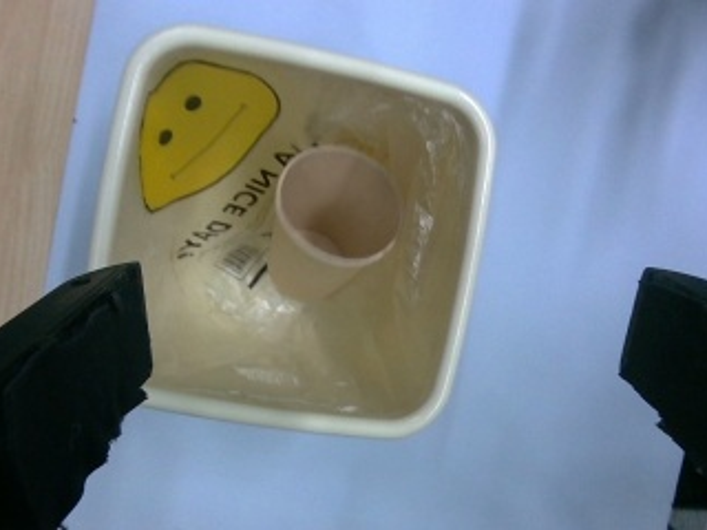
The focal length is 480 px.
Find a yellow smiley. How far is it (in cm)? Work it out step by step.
Location: (210, 104)
Opposite edges: (142, 188), (243, 71)
Size in the image = √((243 - 142)² + (188 - 71)²) = 155 px
Real size ≈ 7.2 cm
Distance = focal length × real size / size in the image = 480 × 7.2 / 155 = 22.3 cm
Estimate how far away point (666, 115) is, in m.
0.364
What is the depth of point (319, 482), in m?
0.352
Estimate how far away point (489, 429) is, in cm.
36.3
